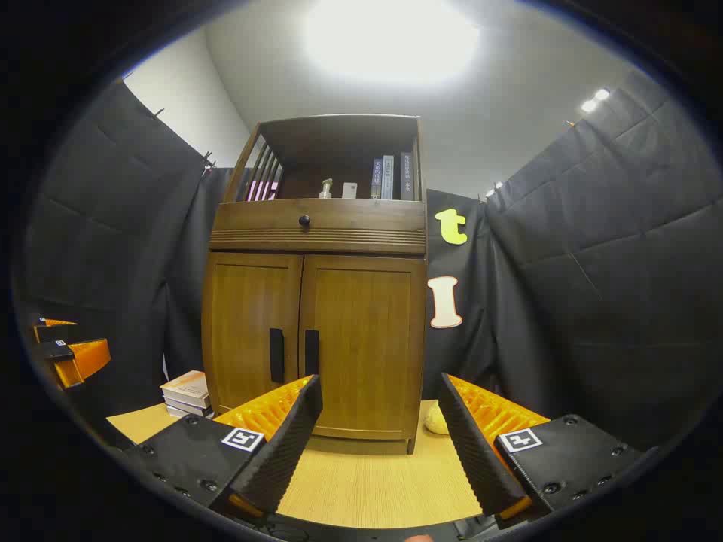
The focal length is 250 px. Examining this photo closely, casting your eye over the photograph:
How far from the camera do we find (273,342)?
0.47 m

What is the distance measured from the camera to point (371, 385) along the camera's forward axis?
484 mm

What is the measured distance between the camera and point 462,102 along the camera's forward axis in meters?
1.42

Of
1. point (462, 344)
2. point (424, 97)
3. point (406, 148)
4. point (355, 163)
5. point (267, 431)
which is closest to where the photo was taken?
point (267, 431)

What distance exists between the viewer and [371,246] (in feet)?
1.77

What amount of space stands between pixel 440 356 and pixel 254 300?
109.7cm

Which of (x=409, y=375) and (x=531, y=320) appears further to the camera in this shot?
(x=531, y=320)

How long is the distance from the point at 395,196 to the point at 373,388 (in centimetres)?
62.4

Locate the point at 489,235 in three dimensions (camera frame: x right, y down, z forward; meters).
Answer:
(0.804, -0.257, 1.369)

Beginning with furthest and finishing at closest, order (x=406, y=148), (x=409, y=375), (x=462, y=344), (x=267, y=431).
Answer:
(x=462, y=344) → (x=406, y=148) → (x=409, y=375) → (x=267, y=431)

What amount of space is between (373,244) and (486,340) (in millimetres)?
1058

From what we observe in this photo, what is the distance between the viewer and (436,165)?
5.805ft

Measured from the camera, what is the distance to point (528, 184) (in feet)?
3.21

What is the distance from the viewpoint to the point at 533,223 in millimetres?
937

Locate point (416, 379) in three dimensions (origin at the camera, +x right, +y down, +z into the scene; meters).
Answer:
(0.116, 0.272, 0.476)

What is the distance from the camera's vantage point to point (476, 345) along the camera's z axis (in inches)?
48.54

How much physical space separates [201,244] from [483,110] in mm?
2341

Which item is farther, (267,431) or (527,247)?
(527,247)

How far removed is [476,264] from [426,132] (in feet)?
4.72

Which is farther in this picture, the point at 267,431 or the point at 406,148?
the point at 406,148

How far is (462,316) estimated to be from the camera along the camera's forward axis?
128.5cm

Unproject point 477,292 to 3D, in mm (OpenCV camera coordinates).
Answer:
(683, 143, 1322)

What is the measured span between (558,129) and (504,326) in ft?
7.20
